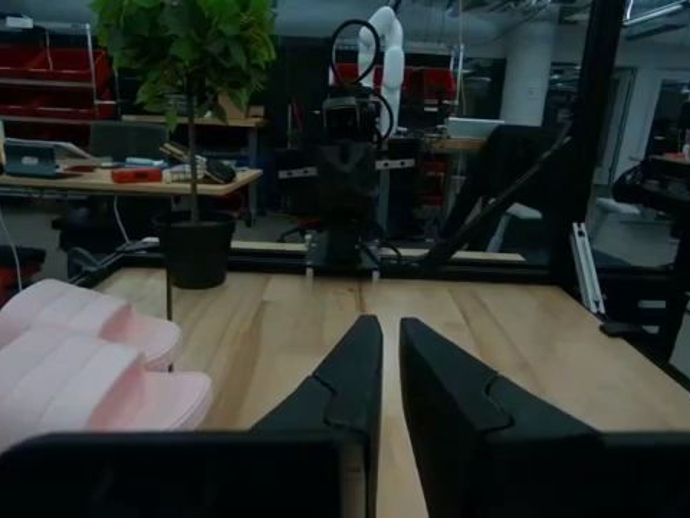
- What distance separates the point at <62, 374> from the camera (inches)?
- Roughly 11.1 in.
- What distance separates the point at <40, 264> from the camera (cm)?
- That's 267.5 cm.
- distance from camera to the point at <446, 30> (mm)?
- Its depth is about 4568 mm.
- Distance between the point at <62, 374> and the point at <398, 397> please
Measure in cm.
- Around 28.2 cm, point to point.
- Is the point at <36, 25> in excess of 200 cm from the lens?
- yes
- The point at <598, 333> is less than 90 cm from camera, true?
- yes
